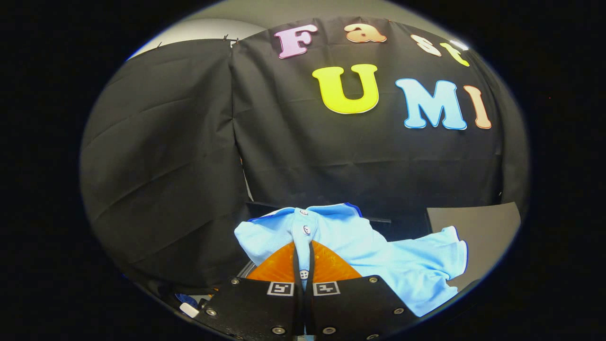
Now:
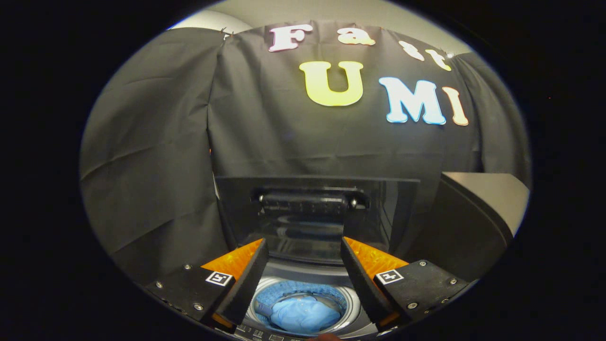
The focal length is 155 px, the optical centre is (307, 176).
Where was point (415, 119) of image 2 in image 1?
[435, 124]
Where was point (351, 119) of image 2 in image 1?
[369, 127]
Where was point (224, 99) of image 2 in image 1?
[246, 113]
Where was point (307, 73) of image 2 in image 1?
[321, 80]
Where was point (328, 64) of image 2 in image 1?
[341, 69]
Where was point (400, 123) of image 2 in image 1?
[419, 129]
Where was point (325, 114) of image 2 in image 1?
[343, 123]
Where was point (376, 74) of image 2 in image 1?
[391, 76]
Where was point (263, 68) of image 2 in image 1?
[277, 77]
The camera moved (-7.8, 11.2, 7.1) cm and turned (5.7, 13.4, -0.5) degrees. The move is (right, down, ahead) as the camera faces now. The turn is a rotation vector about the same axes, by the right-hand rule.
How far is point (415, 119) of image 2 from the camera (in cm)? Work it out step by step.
In image 1: (435, 124)
Lens distortion: too large to triangulate
Depth ~ 59.7 cm
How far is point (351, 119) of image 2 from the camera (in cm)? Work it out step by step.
In image 1: (369, 127)
Lens distortion: too large to triangulate
Depth ~ 68.1 cm
